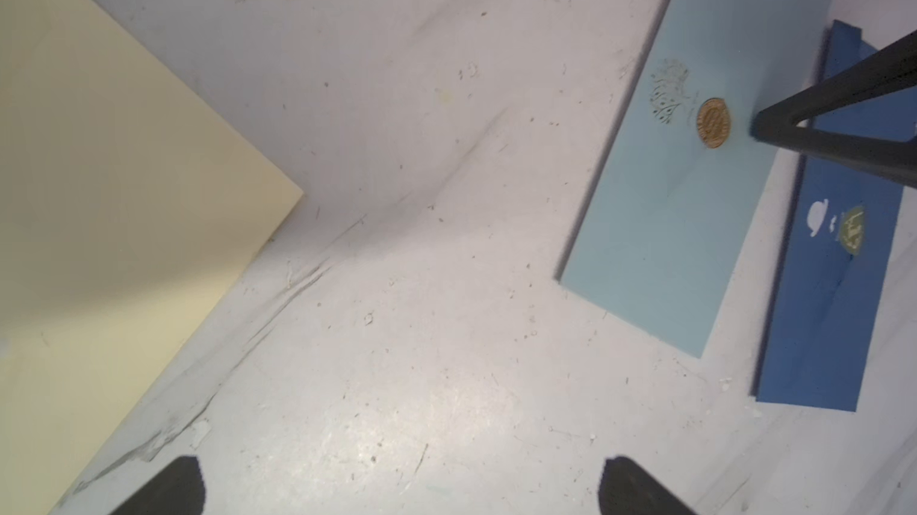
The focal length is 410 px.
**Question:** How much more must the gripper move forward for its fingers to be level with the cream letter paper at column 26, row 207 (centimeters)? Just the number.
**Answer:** 6.5

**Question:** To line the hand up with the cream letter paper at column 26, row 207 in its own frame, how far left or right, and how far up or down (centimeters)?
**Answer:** left by 12.7, up by 3.9

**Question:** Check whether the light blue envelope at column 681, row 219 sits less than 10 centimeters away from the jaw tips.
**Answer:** no

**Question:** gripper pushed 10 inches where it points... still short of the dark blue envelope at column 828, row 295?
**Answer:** no

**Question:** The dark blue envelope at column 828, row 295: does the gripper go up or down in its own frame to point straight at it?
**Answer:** down

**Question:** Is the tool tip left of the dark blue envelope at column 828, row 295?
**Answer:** yes

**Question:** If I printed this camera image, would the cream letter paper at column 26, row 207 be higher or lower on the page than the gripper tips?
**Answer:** higher

